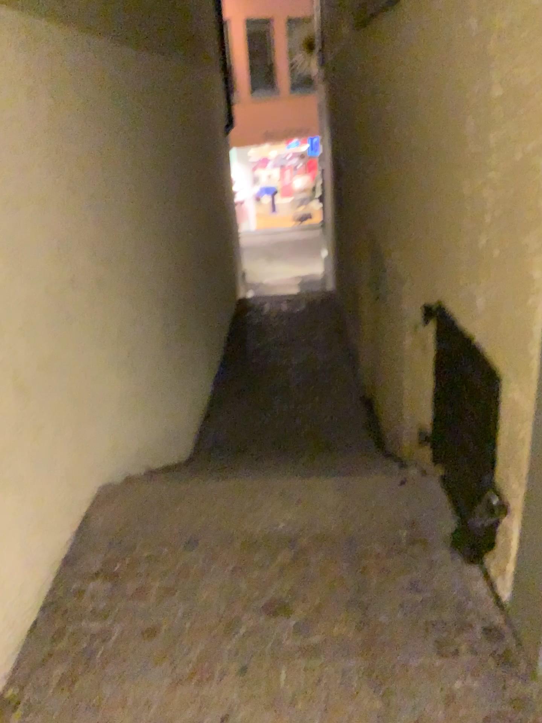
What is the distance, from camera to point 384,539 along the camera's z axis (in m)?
1.97

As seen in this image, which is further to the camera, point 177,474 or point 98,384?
point 177,474

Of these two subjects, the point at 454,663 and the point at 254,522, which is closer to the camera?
the point at 454,663

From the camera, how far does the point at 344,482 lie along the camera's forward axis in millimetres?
2314

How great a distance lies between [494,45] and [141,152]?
2205 millimetres

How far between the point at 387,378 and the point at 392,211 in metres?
1.21

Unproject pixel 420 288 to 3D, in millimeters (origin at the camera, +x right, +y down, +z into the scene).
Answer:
(637, -277, 2543)

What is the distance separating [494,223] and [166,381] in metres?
2.36

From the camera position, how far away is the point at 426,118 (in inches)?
85.4

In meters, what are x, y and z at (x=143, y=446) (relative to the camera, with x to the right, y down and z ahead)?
(-0.64, 0.47, 3.06)

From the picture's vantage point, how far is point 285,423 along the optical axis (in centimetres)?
442

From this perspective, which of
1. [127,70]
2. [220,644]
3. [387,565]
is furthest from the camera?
[127,70]

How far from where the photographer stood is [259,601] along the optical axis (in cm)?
176

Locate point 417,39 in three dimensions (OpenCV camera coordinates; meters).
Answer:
(0.54, -1.14, 2.19)

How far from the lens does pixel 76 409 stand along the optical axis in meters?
2.16

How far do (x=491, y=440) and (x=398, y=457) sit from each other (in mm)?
1810

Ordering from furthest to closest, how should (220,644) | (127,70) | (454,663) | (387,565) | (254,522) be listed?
(127,70), (254,522), (387,565), (220,644), (454,663)

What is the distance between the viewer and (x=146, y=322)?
3.20 meters

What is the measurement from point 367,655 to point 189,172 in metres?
4.01

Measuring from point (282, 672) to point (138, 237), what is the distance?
2.26 m

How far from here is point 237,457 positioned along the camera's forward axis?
11.3 ft

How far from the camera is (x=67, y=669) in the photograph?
1.59 m

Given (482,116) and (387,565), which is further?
(387,565)
